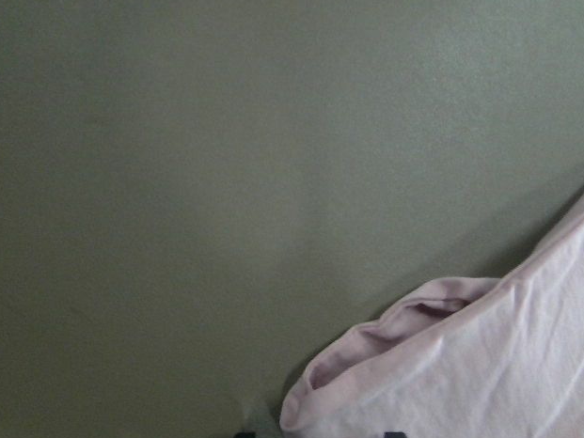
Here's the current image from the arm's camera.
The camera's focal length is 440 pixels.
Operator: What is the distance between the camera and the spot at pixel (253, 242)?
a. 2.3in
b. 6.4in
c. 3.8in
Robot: b. 6.4in
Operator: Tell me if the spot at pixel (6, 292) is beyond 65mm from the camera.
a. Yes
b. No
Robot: a. Yes
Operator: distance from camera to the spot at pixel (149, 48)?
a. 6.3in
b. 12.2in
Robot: a. 6.3in
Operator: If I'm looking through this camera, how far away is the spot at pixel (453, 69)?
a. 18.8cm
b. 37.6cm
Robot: a. 18.8cm
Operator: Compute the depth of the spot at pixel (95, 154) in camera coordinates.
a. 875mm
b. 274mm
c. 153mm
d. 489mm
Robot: c. 153mm
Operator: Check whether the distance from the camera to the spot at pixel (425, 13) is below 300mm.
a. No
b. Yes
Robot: b. Yes
